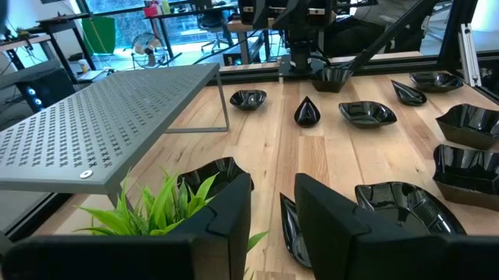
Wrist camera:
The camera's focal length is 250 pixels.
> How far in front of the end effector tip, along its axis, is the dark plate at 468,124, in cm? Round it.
27
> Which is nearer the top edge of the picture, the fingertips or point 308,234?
the fingertips
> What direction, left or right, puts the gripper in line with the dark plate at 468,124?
right
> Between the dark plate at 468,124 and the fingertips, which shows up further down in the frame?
the fingertips
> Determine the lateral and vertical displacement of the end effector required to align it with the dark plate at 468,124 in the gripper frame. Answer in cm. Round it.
32 to the right, then 5 down
